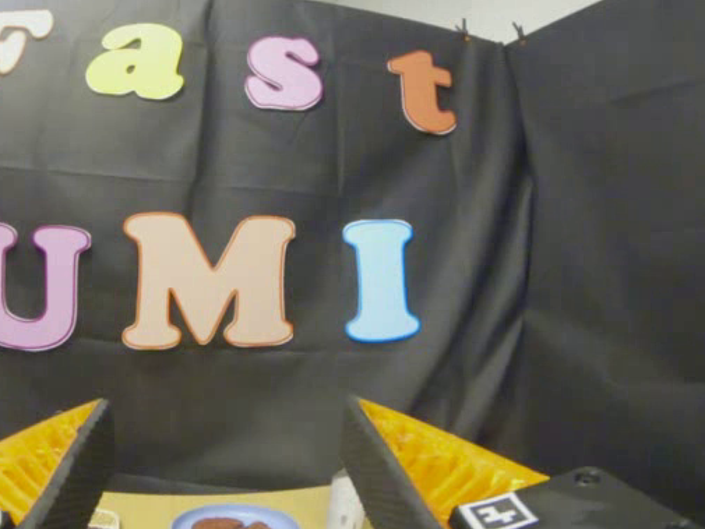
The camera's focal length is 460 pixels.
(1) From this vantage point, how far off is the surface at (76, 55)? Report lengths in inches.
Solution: 32.5 in
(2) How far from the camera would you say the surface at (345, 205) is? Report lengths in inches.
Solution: 39.0 in
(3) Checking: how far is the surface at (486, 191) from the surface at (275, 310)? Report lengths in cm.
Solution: 58.9 cm
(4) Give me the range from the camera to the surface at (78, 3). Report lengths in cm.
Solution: 84.0 cm
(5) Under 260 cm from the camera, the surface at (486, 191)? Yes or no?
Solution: yes
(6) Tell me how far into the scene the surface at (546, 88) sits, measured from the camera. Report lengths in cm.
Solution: 103.4 cm
